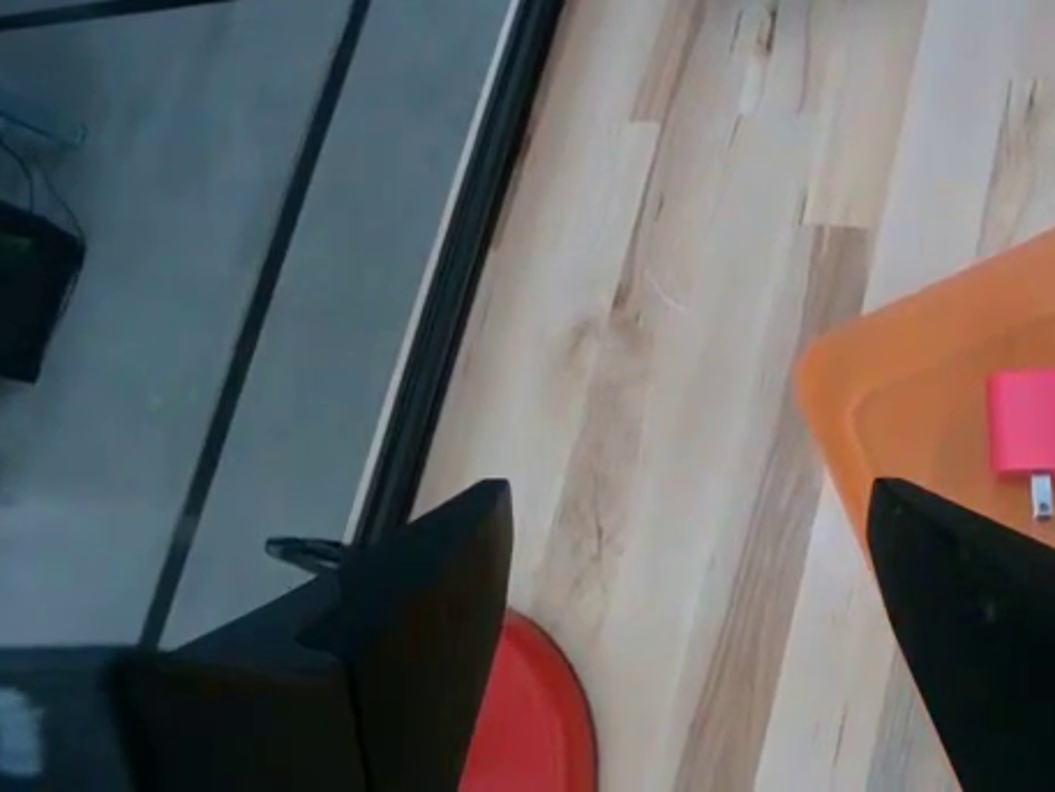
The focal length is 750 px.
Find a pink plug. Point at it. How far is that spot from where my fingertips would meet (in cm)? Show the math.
Where the fingertips would meet: at (698, 515), depth ≈ 11.0 cm
Pink plug: at (1035, 407), depth ≈ 27.8 cm
Forward = object depth - fingertip depth = 27.8 - 11.0 = 16.8 cm
Right of the fingertips ≈ 14.2 cm
Down from the fingertips ≈ -1.1 cm
Distance = sqrt(forward^2 + right^2 + down^2) = sqrt(16.8^2 + 14.2^2 + (-1.1)^2) = 22.0 cm
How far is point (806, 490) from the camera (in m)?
0.340
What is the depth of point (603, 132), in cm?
44.2
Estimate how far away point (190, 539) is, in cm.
179.9
